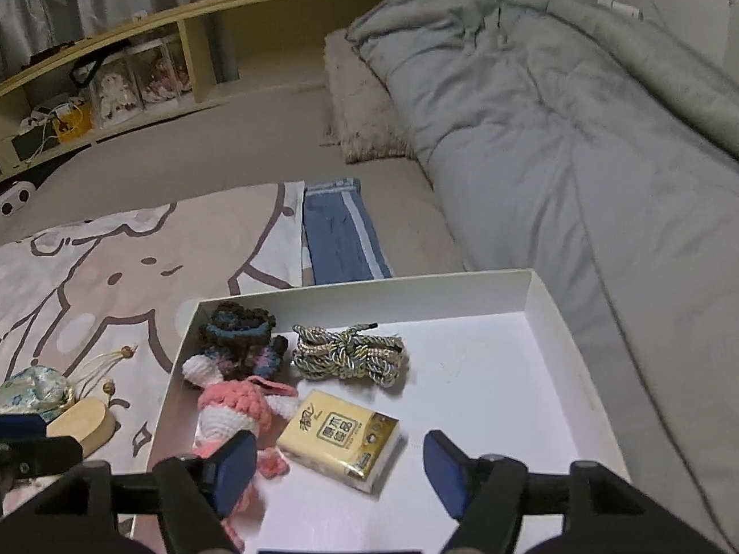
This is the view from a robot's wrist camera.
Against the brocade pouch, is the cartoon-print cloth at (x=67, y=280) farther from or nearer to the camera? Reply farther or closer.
Farther.
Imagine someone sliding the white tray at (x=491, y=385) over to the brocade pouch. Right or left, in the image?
Left.
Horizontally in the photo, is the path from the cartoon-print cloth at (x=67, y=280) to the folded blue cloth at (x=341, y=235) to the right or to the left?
Right.
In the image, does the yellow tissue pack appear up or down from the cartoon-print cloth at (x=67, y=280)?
Down.
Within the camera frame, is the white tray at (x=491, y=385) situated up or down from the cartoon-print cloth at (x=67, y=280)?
Down.
